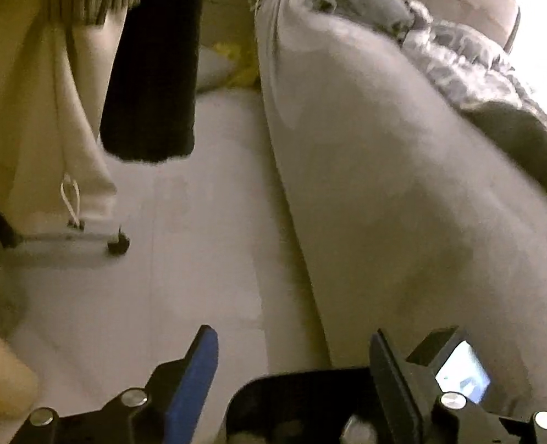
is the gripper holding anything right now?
doesn't look like it
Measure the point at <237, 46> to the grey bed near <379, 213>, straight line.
130.0 centimetres
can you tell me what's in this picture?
it's a view past black gripper fingers of a pale floor, with what looks like a sheet-covered bed on the right and black and cream cloth hanging at the upper left.
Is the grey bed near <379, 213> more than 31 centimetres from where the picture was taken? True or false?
True
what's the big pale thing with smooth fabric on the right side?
it looks like a bed covered with a plain greyish sheet.
